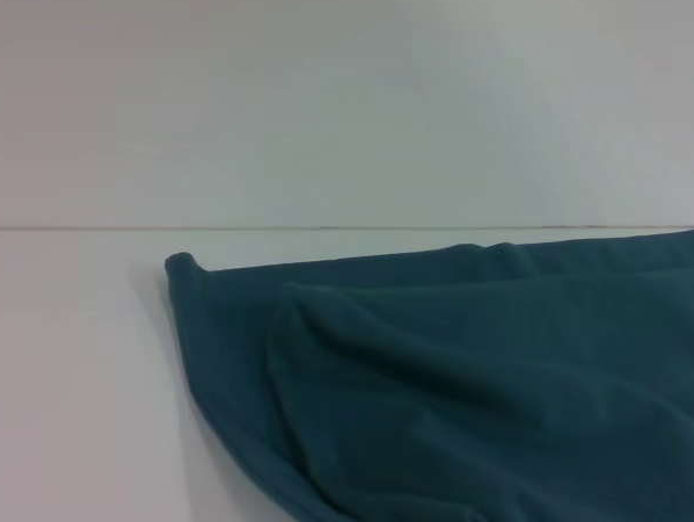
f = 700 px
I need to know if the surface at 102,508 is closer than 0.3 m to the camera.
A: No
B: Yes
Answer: B
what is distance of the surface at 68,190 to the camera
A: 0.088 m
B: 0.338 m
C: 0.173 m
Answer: B
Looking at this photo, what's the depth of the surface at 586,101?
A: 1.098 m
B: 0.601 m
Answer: B
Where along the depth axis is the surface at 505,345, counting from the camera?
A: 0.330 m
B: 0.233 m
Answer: A
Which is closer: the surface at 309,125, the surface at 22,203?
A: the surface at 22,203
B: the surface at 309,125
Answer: A
